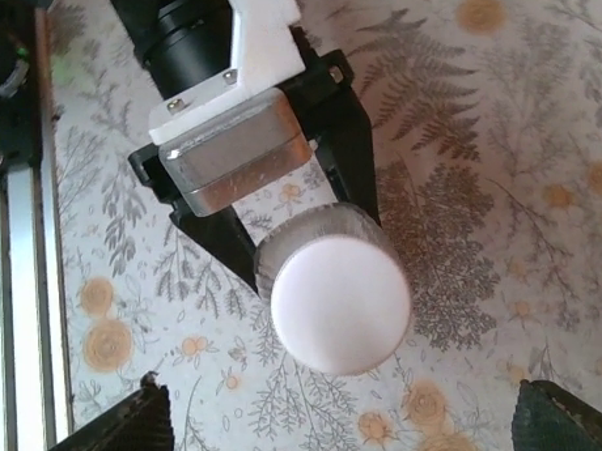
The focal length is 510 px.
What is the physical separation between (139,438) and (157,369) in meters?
0.32

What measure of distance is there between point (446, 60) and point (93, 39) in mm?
321

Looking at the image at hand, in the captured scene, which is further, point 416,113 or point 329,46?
point 329,46

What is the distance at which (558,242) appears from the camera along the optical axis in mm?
367

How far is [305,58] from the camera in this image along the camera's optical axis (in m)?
0.16

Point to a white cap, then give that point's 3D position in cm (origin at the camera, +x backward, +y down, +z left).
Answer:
[340,307], at (-13.8, 2.2, -1.1)

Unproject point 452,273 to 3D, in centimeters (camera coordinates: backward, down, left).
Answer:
(-37.2, 3.6, -11.2)

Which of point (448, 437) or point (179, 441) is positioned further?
point (179, 441)

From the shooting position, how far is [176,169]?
0.15m

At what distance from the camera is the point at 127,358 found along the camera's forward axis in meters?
0.39

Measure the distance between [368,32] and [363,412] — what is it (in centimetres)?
31.4

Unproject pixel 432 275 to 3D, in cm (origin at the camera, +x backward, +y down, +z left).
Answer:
(-37.4, 3.7, -9.8)

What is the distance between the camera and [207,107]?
0.504ft

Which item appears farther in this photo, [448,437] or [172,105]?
[448,437]

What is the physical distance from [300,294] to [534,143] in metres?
0.33

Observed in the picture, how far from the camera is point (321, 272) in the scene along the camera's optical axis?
5.46 inches

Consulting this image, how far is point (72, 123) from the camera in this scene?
18.13 inches

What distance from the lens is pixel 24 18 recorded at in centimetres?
49.1
